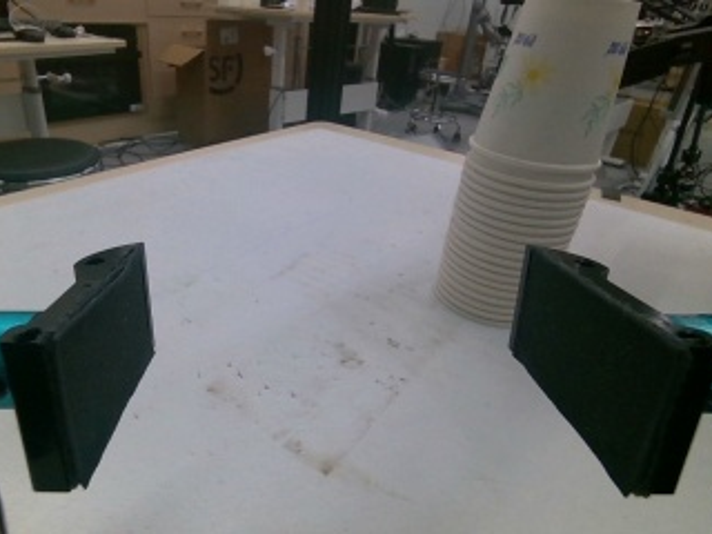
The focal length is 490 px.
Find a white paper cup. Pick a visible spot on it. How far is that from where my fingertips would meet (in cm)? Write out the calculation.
Where the fingertips would meet: at (330, 298), depth ≈ 11.4 cm
White paper cup: at (544, 121), depth ≈ 24.9 cm
Ahead = object depth - fingertip depth = 24.9 - 11.4 = 13.5 cm
Right of the fingertips ≈ 12.2 cm
Down from the fingertips ≈ -8.3 cm
Total distance = √(ahead² + right² + down²) = √(13.5² + 12.2² + (-8.3)²) = 20.0 cm
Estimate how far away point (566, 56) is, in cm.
23.6
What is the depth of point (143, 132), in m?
2.77
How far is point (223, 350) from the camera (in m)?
0.27
